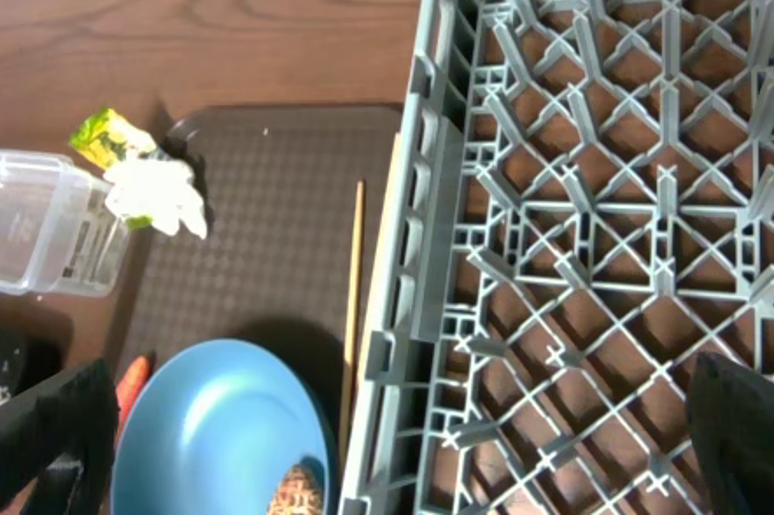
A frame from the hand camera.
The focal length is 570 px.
fingertips → the blue plate at <226, 424>:
44.4 cm.
